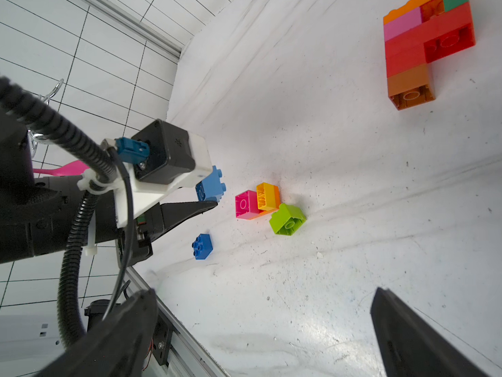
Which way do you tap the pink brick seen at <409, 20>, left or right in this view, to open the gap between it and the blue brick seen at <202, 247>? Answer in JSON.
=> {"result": "right"}
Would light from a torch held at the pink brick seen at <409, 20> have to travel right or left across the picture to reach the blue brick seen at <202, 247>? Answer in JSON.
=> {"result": "left"}
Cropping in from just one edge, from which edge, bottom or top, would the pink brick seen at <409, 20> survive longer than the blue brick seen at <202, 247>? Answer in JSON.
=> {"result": "bottom"}
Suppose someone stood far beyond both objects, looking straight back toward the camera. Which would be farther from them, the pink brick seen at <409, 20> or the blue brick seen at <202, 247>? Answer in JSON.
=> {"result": "the pink brick"}
